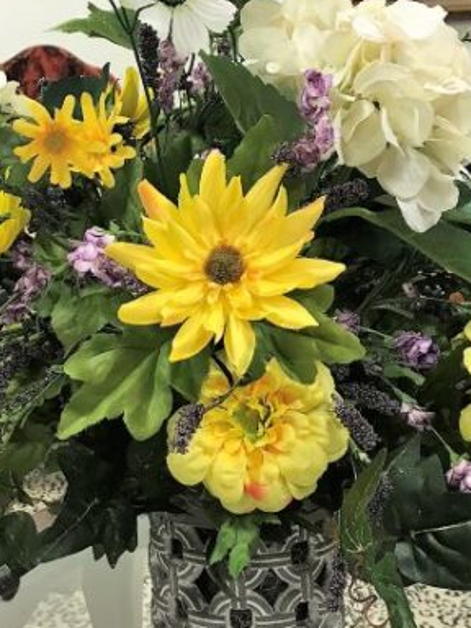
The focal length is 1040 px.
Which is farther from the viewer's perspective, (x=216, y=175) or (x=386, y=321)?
(x=386, y=321)

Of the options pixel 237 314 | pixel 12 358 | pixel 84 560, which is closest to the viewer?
pixel 237 314

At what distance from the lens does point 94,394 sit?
0.54 metres

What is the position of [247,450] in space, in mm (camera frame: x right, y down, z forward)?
(6, 71, 543)

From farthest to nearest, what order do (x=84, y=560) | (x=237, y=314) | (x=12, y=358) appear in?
(x=84, y=560)
(x=12, y=358)
(x=237, y=314)

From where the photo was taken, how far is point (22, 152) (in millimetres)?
579

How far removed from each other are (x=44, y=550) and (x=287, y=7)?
348mm

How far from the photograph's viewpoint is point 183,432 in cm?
53

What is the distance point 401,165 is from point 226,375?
0.14 m

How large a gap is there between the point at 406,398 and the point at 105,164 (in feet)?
0.71

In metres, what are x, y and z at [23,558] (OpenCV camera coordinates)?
(-0.13, 0.15, 0.62)

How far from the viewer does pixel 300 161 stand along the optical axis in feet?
1.73

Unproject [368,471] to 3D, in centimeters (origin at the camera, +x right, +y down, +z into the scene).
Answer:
(7, 8, 54)

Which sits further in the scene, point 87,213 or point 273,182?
point 87,213

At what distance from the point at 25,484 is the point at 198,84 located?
28 centimetres

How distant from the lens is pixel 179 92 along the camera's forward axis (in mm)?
634

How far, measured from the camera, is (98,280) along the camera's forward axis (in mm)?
554

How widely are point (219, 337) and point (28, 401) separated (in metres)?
0.13

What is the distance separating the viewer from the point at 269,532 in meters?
0.62

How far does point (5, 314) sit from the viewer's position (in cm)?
59

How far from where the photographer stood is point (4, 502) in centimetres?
66

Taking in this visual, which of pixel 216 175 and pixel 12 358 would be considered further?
pixel 12 358

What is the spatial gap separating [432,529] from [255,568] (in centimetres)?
11
